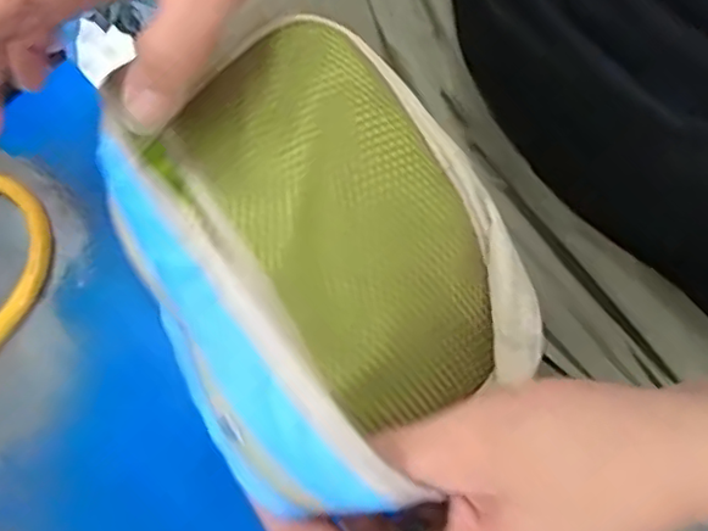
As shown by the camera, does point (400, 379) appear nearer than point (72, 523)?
Yes

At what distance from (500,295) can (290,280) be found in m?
0.09

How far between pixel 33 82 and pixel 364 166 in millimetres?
151

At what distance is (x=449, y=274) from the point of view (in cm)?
28.4

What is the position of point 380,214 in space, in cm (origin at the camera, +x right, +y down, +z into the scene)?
(1.1, -2.1, 28.1)

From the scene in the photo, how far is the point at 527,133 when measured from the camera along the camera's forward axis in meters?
0.39

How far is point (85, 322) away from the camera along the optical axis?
1.119 feet

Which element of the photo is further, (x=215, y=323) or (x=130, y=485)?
(x=130, y=485)

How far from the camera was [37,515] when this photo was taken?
12.56 inches

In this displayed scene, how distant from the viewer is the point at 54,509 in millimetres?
320

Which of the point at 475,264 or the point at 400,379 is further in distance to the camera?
the point at 475,264

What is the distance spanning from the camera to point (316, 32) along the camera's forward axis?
0.31 meters

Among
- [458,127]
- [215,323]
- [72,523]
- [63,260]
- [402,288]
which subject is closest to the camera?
[215,323]

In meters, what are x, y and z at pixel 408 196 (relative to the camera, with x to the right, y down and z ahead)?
(0.023, -0.029, 0.288)

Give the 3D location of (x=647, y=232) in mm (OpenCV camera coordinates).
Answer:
(149, -17, 353)

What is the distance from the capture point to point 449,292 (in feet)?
0.93

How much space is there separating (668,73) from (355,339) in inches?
6.48

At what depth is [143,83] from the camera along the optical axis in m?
0.24

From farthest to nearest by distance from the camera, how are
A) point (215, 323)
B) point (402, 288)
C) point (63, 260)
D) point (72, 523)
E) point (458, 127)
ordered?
point (458, 127)
point (63, 260)
point (72, 523)
point (402, 288)
point (215, 323)

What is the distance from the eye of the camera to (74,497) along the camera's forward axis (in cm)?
32.2

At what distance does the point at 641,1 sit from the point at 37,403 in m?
0.32

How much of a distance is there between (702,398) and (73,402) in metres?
0.27
